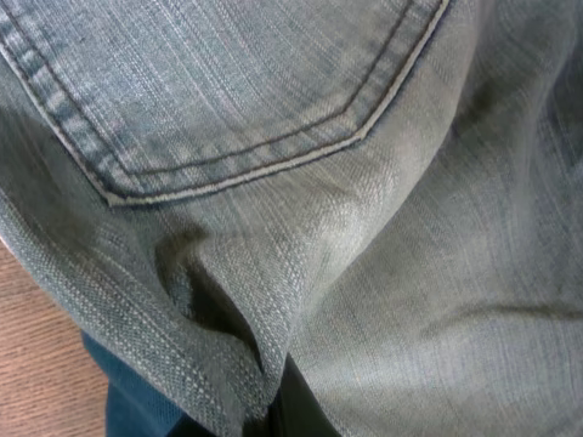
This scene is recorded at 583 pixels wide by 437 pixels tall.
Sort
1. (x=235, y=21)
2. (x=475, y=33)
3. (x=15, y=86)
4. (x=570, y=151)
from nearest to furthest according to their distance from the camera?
(x=15, y=86) → (x=235, y=21) → (x=475, y=33) → (x=570, y=151)

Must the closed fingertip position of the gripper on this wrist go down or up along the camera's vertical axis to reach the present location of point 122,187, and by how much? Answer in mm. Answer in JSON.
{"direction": "up", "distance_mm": 46}

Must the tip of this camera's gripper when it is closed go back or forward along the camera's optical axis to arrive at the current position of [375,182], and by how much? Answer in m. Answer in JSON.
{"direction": "forward", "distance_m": 0.070}

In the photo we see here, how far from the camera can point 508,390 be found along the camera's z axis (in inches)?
8.10

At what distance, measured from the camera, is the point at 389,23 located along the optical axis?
176 millimetres

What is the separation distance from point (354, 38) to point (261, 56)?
42 millimetres

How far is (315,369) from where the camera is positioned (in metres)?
0.179

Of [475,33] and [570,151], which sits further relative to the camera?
[570,151]

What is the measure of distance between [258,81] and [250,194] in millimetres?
52

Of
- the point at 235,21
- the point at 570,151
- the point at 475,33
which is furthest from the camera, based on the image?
the point at 570,151

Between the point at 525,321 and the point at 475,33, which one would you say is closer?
the point at 475,33

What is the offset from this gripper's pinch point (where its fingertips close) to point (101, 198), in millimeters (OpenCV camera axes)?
(-63, -42, 47)

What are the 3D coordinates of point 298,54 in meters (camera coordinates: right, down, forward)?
(0.003, -0.071, 0.171)

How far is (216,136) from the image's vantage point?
0.524ft

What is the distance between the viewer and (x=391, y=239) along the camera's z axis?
187mm

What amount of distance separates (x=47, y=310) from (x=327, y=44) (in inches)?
6.46

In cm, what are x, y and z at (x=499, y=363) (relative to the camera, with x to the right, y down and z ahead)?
(10.3, 7.2, 20.4)

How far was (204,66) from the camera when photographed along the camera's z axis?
0.161m

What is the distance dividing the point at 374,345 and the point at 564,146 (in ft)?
0.448

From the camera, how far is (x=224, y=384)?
7.0cm

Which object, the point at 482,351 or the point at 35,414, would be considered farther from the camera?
the point at 482,351

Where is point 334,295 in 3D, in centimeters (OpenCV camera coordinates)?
(1.9, 3.5, 18.1)

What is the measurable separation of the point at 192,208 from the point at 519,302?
0.552ft

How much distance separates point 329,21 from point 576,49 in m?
0.125

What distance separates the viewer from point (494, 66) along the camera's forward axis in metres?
0.193

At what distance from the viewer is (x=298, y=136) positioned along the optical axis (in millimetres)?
166

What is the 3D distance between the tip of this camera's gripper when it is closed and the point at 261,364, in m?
0.013
